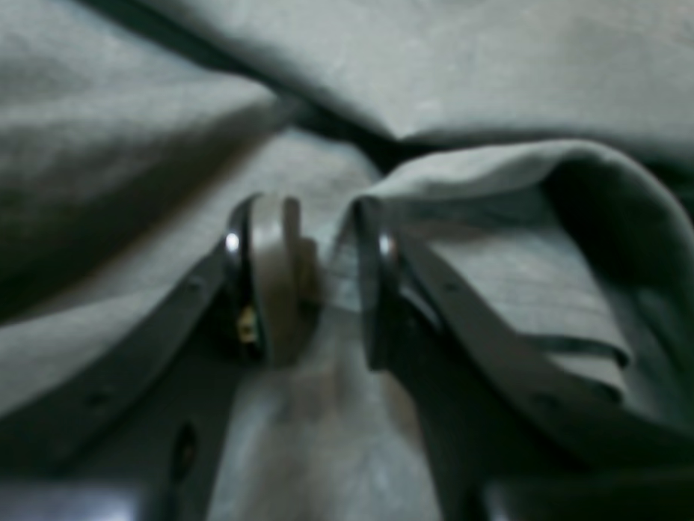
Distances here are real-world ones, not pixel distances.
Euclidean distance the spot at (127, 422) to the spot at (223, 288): 3.5 cm.
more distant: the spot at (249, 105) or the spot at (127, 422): The spot at (249, 105).
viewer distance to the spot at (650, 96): 12.1 cm.
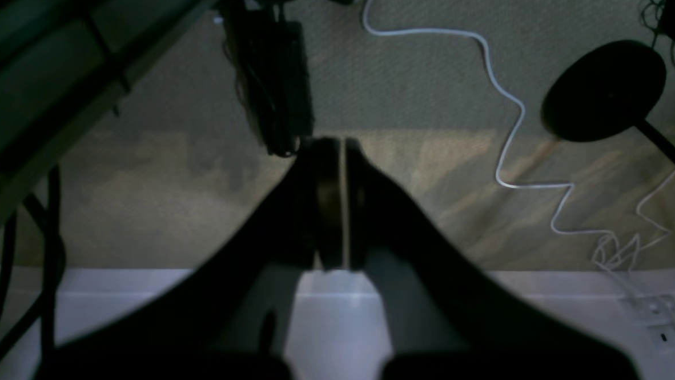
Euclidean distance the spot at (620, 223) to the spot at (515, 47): 73.0 cm.
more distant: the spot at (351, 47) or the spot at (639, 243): The spot at (639, 243).
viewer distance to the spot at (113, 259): 108.3 cm.
